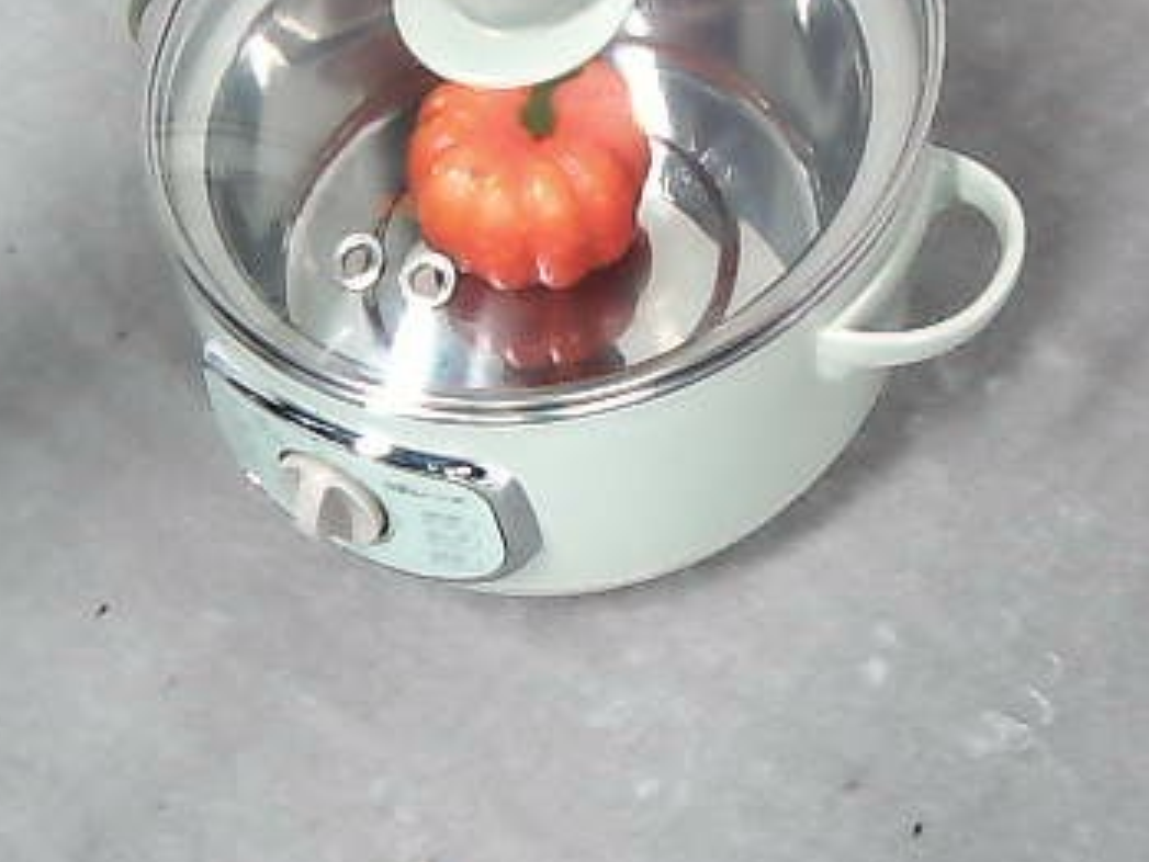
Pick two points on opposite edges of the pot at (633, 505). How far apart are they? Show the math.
Real span ≈ 25.0 cm
Edge pixels: (162, 227), (1025, 227)
Span in the image = 1025 - 162 = 863 px
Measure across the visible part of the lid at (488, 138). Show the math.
Real span ≈ 23.4 cm
Edge pixels: (149, 138), (923, 138)
Span in the image = 923 - 149 = 774 px
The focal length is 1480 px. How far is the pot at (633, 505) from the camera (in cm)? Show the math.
Depth = focal length × real span / span in the image = 1480 × 25.0 / 863 = 42.9 cm
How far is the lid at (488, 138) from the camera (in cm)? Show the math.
Depth = focal length × real span / span in the image = 1480 × 23.4 / 774 = 44.7 cm
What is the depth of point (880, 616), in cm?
51.0
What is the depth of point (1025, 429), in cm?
52.7
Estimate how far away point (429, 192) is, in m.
0.492
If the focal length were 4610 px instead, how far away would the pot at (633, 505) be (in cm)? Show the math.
Depth = focal length × real span / span in the image = 4610 × 25.0 / 863 = 133.5 cm
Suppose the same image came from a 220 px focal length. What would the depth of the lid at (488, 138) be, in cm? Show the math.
Depth = focal length × real span / span in the image = 220 × 23.4 / 774 = 6.7 cm
